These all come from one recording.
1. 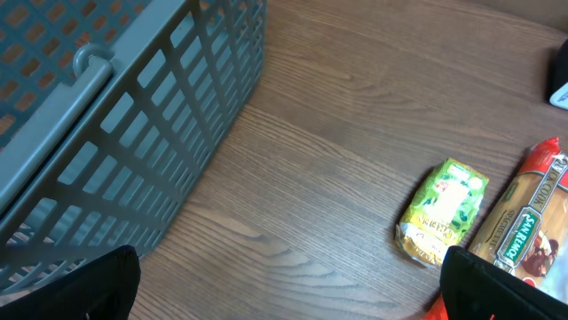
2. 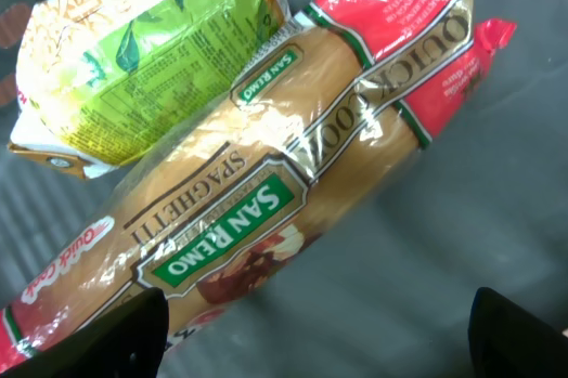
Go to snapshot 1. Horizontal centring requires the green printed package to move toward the left.
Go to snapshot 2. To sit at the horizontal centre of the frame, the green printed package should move right.
